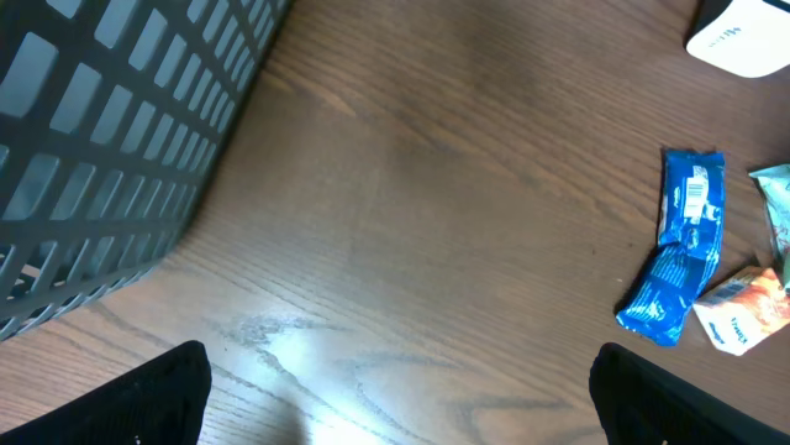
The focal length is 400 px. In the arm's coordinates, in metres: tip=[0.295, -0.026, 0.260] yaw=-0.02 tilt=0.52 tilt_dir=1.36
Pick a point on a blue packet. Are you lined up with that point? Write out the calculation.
Blue packet: at (684, 265)
Going straight down, the gripper lands at: (363, 275)
Error right in the image ~ 0.297 m
Error up in the image ~ 0.011 m
Image right, in the arm's axes = (cos(yaw), sin(yaw)) = (cos(-0.02), sin(-0.02)) = (1.000, -0.020)
Image up, in the arm's axes = (-sin(yaw), cos(yaw)) = (0.020, 1.000)
Move = error right * image right + error up * image up = 0.297 * (1.000, -0.020) + 0.011 * (0.020, 1.000) = (0.297, 0.005) m
Goal = tip + move = (0.295, -0.026) + (0.297, 0.005) = (0.592, -0.021) m
Length of the move = sqrt(0.297**2 + 0.005**2) = 0.297 m
Lined up (within 0.02 m)? 0.297 >= 0.02, so no
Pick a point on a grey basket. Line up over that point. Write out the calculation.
Grey basket: at (127, 72)
Going straight down, the gripper lands at: (363, 275)
Error right in the image ~ -0.111 m
Error up in the image ~ 0.103 m
Image right, in the arm's axes = (cos(yaw), sin(yaw)) = (cos(-0.02), sin(-0.02)) = (1.000, -0.020)
Image up, in the arm's axes = (-sin(yaw), cos(yaw)) = (0.020, 1.000)
Move = error right * image right + error up * image up = -0.111 * (1.000, -0.020) + 0.103 * (0.020, 1.000) = (-0.109, 0.105) m
Goal = tip + move = (0.295, -0.026) + (-0.109, 0.105) = (0.186, 0.079) m
Length of the move = sqrt((-0.109)**2 + 0.105**2) = 0.151 m
Already lined up (within 0.02 m)? 0.151 >= 0.02, so no
